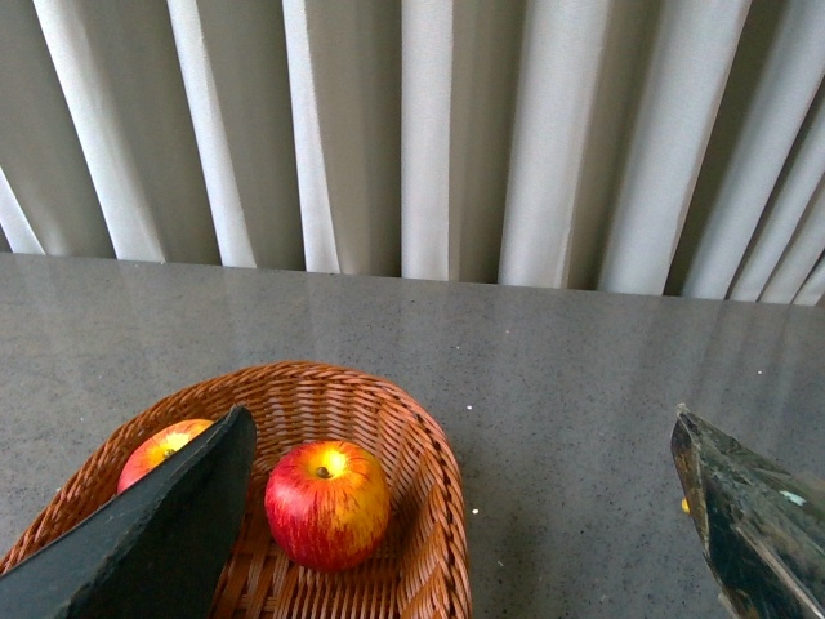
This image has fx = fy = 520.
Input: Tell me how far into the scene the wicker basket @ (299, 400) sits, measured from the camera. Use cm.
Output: 40.5 cm.
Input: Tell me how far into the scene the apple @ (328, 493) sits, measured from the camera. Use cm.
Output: 28.5 cm.
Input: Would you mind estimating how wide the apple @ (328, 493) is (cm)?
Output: 7.2 cm.
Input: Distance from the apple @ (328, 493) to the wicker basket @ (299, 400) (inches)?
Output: 5.2 in.
